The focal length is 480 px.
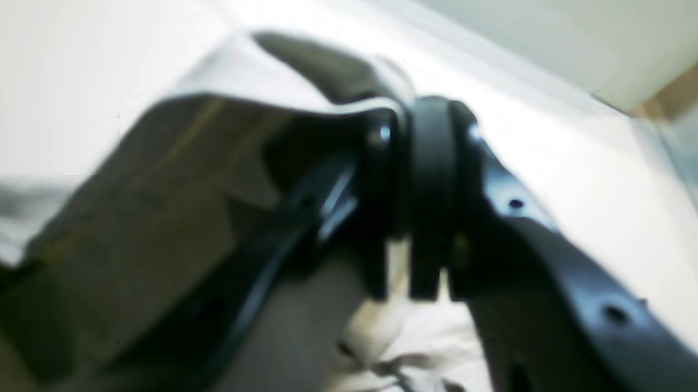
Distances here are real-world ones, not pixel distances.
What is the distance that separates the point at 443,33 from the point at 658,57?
0.387 meters

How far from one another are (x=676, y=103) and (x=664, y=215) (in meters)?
0.326

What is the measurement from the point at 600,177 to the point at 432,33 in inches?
13.22

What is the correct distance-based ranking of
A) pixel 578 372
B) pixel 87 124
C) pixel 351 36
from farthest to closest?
pixel 351 36 → pixel 87 124 → pixel 578 372

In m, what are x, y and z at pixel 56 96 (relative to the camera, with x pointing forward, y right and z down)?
(0.408, -0.229, -0.080)

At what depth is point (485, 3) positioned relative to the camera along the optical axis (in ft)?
2.327

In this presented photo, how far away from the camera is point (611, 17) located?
69.7cm

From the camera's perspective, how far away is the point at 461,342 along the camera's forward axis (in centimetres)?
42.1

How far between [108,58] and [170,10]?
0.322ft

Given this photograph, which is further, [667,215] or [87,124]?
[667,215]

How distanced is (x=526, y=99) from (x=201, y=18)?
475 millimetres

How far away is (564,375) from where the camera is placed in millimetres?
60

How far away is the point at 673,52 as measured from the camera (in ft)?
2.400

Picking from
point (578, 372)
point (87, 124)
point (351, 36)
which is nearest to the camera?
point (578, 372)

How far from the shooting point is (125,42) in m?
0.464

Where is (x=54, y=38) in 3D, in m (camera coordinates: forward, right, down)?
(0.437, -0.250, -0.137)

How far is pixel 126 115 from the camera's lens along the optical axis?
0.422 m

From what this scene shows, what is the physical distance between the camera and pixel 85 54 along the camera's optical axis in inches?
17.31

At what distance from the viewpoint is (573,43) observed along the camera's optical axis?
74.3 centimetres

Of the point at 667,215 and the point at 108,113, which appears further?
the point at 667,215

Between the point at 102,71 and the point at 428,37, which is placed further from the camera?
the point at 428,37

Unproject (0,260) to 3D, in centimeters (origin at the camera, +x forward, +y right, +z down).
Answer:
(29.3, -18.9, 3.4)

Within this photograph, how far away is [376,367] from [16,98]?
13.52 inches
